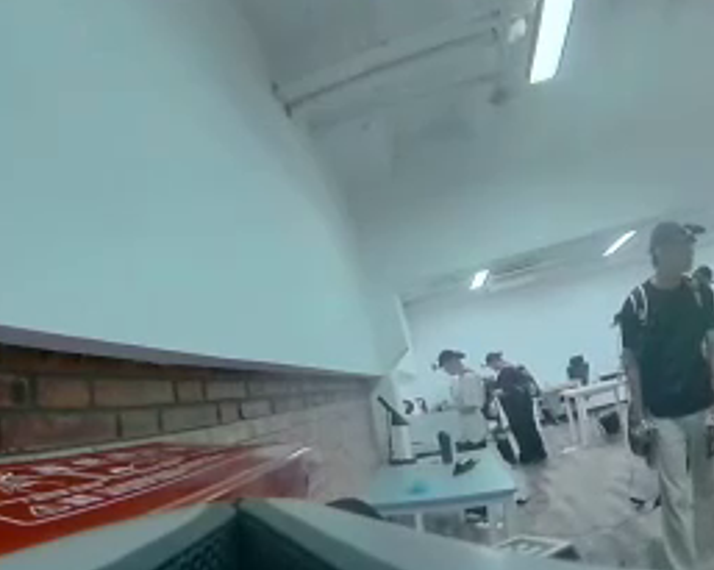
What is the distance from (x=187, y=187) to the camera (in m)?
0.795

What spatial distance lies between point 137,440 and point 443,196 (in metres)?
2.938

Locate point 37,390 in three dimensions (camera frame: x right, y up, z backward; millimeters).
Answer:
(-433, -151, -458)

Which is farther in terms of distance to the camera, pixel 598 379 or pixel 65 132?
pixel 598 379

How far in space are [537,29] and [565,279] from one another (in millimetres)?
3085

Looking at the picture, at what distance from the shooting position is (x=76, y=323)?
16.39 inches

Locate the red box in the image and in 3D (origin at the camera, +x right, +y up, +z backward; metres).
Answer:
(45, 496), at (-0.152, -0.111, -0.160)

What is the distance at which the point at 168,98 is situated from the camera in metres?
0.796

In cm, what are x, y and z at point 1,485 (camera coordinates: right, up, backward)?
(-19.1, -11.6, -16.4)

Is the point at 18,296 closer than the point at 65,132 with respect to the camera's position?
Yes

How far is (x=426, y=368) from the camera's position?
14.391 ft

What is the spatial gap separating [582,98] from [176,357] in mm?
3446

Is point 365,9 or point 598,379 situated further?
point 598,379

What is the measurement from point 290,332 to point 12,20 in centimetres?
101.0

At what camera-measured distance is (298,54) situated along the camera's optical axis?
2.078 m

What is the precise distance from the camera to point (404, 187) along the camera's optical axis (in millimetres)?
3260

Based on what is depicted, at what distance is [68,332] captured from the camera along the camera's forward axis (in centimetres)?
40.1

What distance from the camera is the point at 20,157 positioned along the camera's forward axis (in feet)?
1.223
